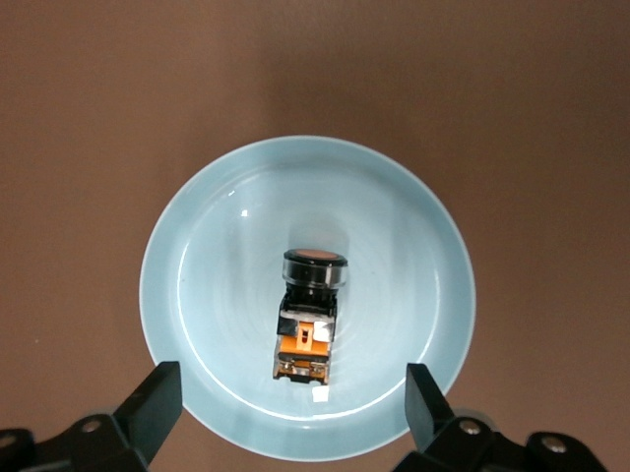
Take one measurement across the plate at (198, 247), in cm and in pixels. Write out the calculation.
Real size ≈ 18.4 cm
Edge pixels: (189, 411), (422, 184)
Size in pixels = √((422 - 189)² + (411 - 184)²) = 325 px
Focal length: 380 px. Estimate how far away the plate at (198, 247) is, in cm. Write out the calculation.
Distance = focal length · real size / size in pixels = 380 · 18.4 / 325 = 21.5 cm
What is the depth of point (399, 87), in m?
0.21
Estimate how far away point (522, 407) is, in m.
0.23
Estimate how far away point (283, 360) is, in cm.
19.8
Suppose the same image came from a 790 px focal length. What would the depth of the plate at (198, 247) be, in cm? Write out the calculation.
Distance = focal length · real size / size in pixels = 790 · 18.4 / 325 = 44.7 cm
